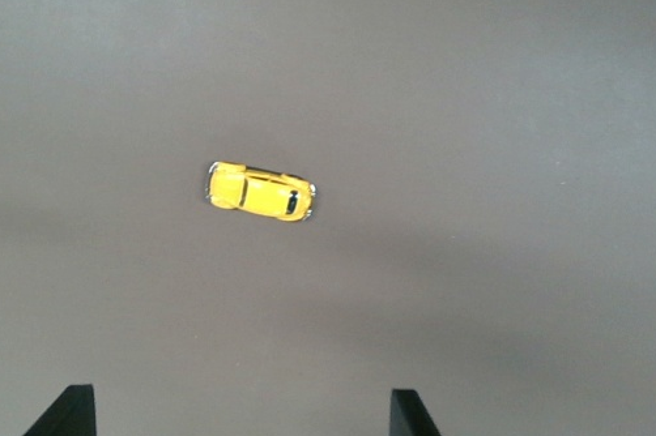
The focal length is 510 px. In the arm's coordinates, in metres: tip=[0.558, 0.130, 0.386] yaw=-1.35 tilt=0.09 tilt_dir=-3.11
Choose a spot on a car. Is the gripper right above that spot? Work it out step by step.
Car: pixel (262, 193)
Spot straight below the gripper: (271, 203)
Error right in the image: about -0.010 m
Error up in the image: about 0.010 m
Image right, in the arm's axes = (cos(yaw), sin(yaw)) = (cos(-1.35), sin(-1.35)) = (0.219, -0.976)
Image up, in the arm's axes = (-sin(yaw), cos(yaw)) = (0.976, 0.219)
Move = error right * image right + error up * image up = -0.010 * (0.219, -0.976) + 0.010 * (0.976, 0.219) = (0.008, 0.012) m
Goal = tip + move = (0.558, 0.130) + (0.008, 0.012) = (0.566, 0.142) m
Distance to move = sqrt(0.008^2 + 0.012^2) = 0.014 m
Lined up (within 0.02 m)? 0.014 < 0.02, so yes
